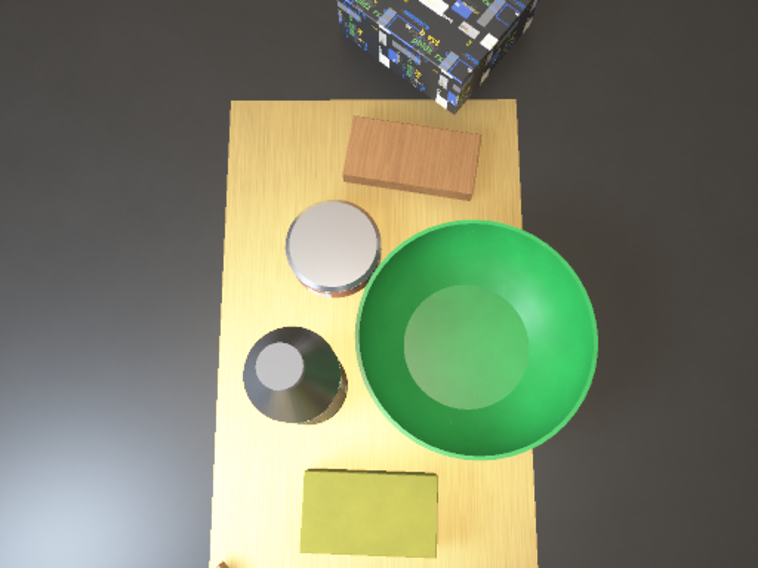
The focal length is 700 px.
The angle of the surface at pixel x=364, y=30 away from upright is 0°.
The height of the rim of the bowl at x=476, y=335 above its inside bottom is 6.7 centimeters.
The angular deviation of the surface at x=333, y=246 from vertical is 90°.
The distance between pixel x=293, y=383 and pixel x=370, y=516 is 17.4 centimeters.
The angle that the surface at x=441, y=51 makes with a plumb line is 90°.
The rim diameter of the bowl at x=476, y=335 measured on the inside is 18.8 centimeters.
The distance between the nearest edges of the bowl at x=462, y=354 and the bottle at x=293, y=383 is 1.3 centimeters.
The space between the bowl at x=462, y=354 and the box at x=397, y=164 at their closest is 4.8 centimeters.
